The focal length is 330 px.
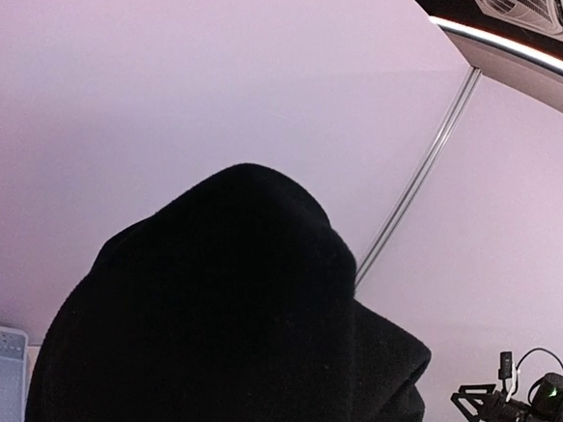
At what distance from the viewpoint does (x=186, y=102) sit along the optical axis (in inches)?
18.88

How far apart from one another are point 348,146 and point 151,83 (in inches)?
17.08

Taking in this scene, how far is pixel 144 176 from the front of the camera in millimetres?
510

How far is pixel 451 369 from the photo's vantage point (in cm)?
77.3

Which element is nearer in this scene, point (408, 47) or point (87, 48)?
point (87, 48)

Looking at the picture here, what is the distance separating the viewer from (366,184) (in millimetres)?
820

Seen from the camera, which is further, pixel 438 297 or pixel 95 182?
pixel 438 297

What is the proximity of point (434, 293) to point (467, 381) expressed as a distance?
0.892 ft

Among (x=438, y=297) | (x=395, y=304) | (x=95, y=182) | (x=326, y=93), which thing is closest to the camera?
(x=95, y=182)

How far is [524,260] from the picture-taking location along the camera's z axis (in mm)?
668

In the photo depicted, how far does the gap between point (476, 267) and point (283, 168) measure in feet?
1.84

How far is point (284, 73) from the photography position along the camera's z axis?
1.762ft

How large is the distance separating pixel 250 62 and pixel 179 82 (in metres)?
0.12

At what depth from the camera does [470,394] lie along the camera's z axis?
488mm

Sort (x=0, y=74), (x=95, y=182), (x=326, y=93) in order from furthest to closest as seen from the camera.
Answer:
(x=326, y=93), (x=95, y=182), (x=0, y=74)

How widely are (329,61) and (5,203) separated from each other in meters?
0.60

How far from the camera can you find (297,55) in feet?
1.73

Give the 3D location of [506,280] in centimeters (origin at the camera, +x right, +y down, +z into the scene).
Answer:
(55.6, 17.5, 69.8)

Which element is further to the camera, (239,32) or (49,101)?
(239,32)

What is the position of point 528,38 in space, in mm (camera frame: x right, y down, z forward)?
(2095, -1445, 2057)

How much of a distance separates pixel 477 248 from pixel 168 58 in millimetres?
814

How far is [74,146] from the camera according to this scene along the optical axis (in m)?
0.42

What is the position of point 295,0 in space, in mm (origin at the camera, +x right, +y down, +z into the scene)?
(22, -334, 465)
